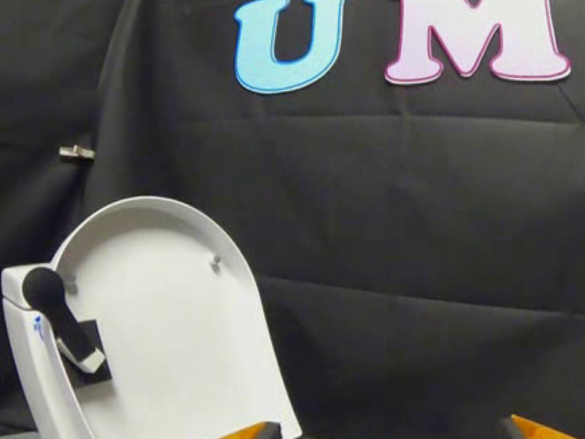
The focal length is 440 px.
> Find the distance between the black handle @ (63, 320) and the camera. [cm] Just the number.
42.8
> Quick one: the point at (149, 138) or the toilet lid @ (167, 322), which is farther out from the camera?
point at (149, 138)
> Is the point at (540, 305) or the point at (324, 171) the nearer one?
point at (540, 305)
